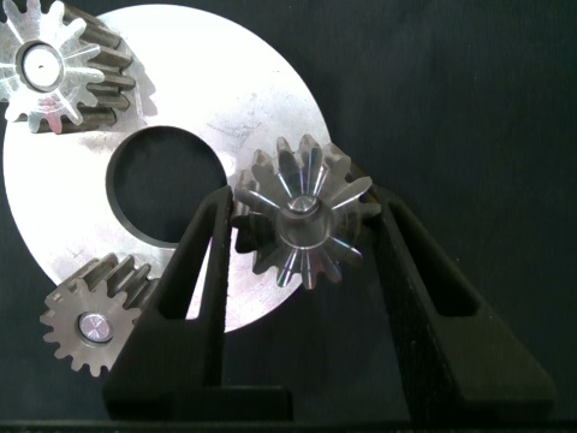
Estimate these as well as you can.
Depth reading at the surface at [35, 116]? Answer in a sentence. The estimated depth of the surface at [35, 116] from the camera is 118 mm.
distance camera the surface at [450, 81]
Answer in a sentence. The range from the camera to the surface at [450, 81] is 152 mm.
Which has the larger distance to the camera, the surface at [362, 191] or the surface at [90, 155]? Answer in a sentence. From the camera's viewpoint, the farther of the surface at [362, 191] and the surface at [90, 155] is the surface at [90, 155].
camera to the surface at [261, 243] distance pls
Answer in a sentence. The range from the camera to the surface at [261, 243] is 111 mm.
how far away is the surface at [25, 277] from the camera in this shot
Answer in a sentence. The surface at [25, 277] has a depth from the camera of 171 mm.
